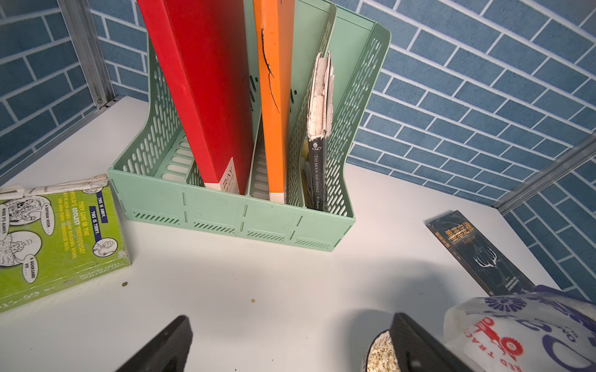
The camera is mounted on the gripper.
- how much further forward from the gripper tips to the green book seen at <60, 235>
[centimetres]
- Approximately 13.5 cm.
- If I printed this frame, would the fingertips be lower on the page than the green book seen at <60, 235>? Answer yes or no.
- Yes.
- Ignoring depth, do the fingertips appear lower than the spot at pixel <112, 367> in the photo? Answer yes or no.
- No.
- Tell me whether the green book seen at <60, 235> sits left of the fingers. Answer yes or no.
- yes
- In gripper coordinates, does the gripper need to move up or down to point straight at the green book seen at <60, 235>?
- Down.
